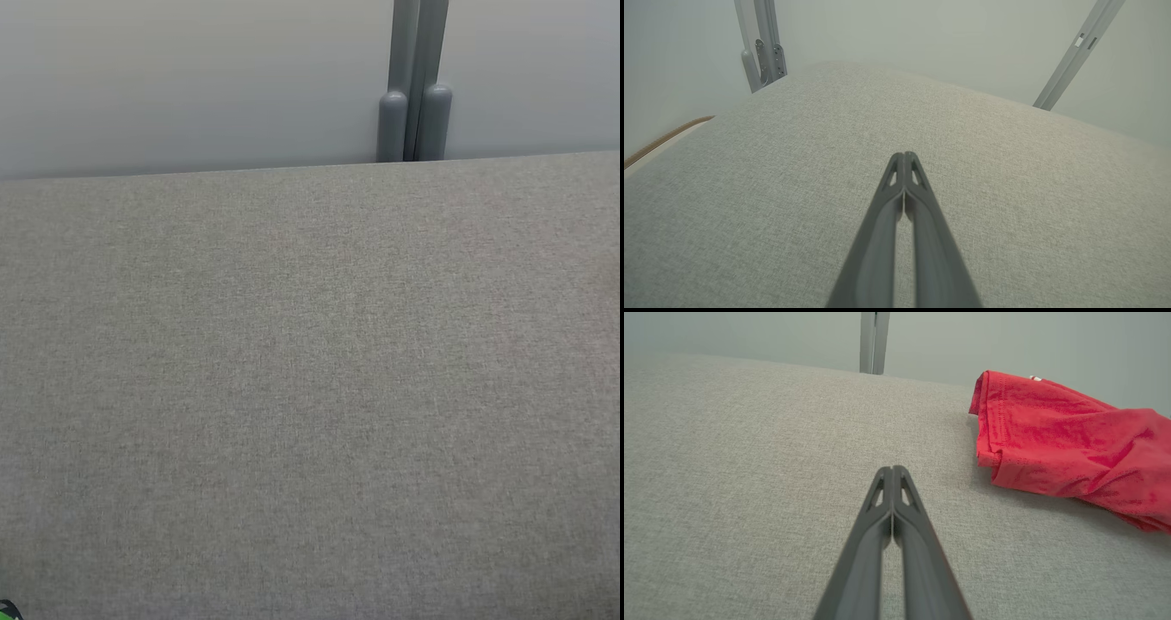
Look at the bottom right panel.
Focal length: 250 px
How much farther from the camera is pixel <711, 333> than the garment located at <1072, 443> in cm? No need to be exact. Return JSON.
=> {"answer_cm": 42}
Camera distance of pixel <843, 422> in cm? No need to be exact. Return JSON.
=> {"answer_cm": 28}
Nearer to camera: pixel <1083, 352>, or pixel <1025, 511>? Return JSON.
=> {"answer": "pixel <1025, 511>"}
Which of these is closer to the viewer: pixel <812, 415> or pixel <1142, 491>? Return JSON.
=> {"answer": "pixel <1142, 491>"}
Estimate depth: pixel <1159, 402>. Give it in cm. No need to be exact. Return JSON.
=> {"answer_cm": 80}
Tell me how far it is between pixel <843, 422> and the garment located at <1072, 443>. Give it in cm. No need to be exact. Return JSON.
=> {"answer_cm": 23}
